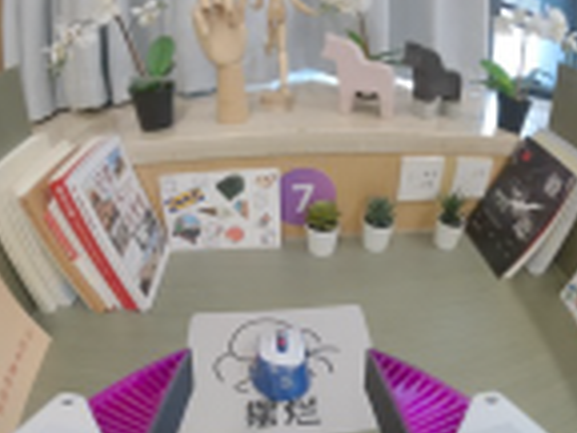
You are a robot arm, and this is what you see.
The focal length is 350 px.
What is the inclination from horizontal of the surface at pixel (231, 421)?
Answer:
approximately 1°
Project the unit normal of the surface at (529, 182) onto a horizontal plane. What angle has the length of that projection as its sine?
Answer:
approximately 64°
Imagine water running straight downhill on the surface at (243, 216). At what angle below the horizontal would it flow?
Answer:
approximately 80°
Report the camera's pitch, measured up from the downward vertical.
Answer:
approximately 57°
